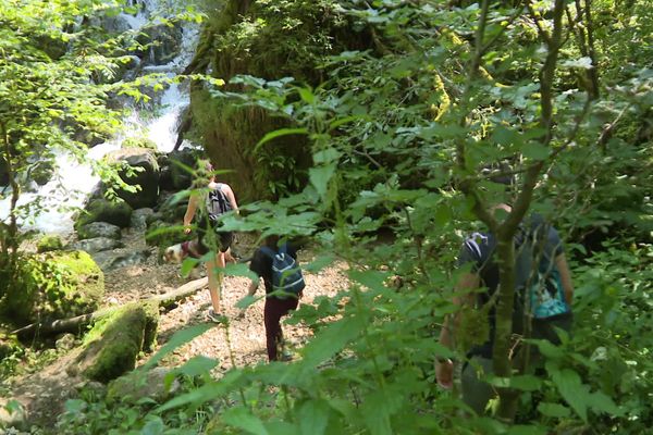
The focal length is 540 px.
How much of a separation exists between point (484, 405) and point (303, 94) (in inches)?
65.7

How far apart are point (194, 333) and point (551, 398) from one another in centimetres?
161

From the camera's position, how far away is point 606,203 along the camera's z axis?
6.45 ft

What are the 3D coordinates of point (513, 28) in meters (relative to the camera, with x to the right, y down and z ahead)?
(0.73, -0.73, 2.09)

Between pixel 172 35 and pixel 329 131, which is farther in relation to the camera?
pixel 172 35

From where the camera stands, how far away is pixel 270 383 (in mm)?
1137

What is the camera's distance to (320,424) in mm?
1003

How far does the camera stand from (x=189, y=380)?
14.1ft

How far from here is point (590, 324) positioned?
213 centimetres

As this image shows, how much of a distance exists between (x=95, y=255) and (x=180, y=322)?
14.5 feet

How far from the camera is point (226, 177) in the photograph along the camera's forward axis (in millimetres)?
9070

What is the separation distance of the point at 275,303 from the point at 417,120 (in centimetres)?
232

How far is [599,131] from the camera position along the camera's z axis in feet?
5.30

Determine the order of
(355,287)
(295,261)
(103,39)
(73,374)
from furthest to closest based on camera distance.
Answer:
(103,39) > (73,374) > (295,261) > (355,287)

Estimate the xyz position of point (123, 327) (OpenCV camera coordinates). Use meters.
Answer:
(-2.10, 1.14, 5.54)

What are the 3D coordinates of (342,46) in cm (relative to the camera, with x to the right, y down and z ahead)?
(24, -265, 829)

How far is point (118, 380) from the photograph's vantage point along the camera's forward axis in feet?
15.8

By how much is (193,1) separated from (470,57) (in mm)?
8590

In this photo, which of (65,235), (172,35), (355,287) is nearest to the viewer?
(355,287)

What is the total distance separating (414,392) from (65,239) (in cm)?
1181

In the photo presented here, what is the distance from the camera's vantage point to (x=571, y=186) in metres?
1.57

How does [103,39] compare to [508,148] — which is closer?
[508,148]

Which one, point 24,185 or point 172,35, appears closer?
point 24,185
